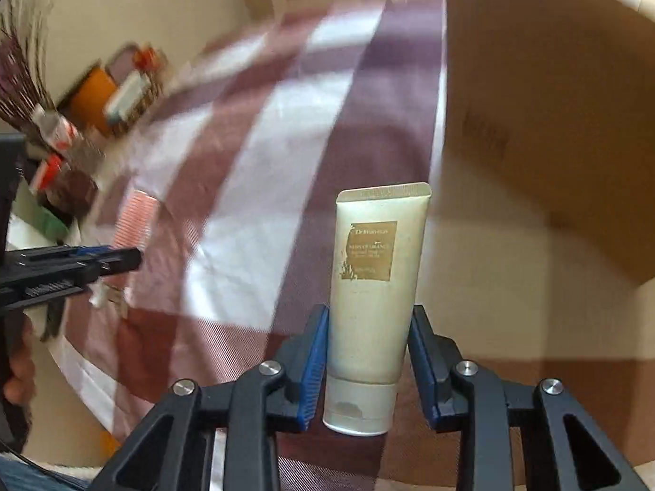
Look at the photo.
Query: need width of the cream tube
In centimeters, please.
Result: 3.1 cm
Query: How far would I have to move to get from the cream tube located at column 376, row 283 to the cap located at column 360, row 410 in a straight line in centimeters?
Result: 5.0 cm
